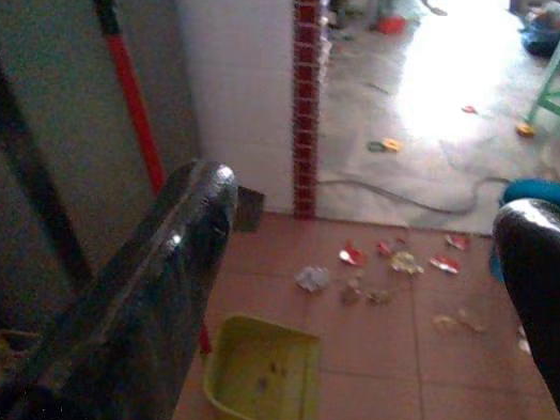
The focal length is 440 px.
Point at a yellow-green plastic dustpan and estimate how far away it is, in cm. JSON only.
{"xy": [262, 377], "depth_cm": 93.1}
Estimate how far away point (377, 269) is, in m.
1.22
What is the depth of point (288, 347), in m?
0.99
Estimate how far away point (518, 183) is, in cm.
119.8
